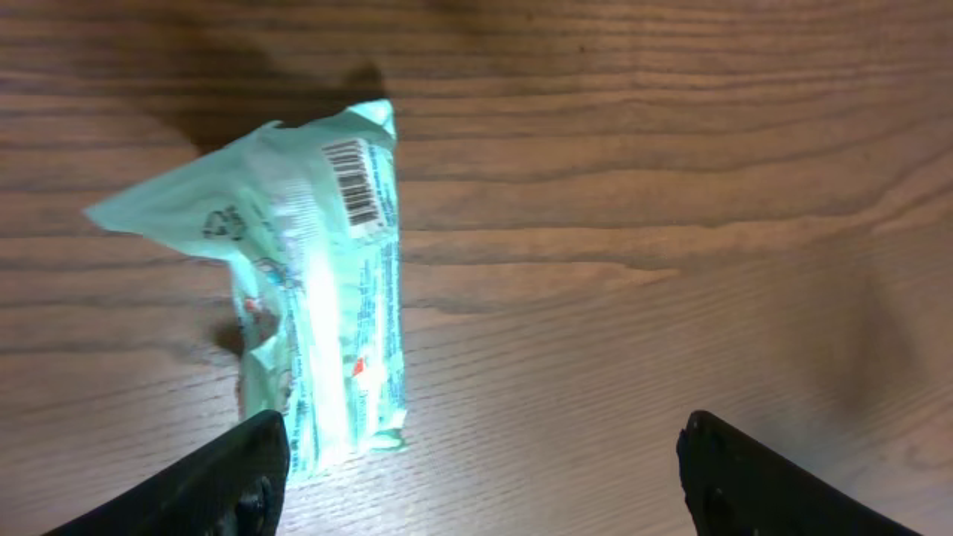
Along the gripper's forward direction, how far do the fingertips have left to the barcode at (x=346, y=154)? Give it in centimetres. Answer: Looks like 6.1 cm.
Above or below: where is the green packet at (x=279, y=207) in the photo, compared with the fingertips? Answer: In the photo, the green packet at (x=279, y=207) is above the fingertips.
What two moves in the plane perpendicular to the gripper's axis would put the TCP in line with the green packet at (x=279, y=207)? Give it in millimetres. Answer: You'd move 48 mm to the left and 34 mm up.
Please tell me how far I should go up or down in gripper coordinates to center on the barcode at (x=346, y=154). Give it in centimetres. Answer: In the tool frame, the vertical correction needed to align with the barcode at (x=346, y=154) is 4.2 cm up.
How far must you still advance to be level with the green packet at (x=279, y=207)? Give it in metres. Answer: 0.041 m more.
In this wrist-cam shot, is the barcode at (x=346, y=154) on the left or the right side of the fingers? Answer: Hmm, left.
